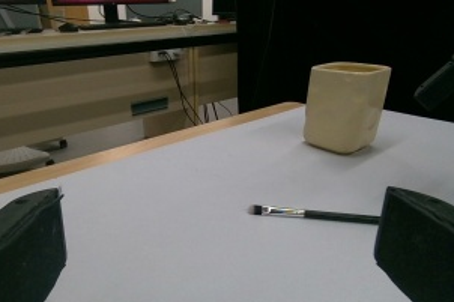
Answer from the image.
Which lies at a shorter distance from the camera: the cup @ x=348, y=105 or the brush @ x=317, y=215?

the brush

What width must the gripper clear to close on the cup @ x=348, y=105?

~9.7 cm

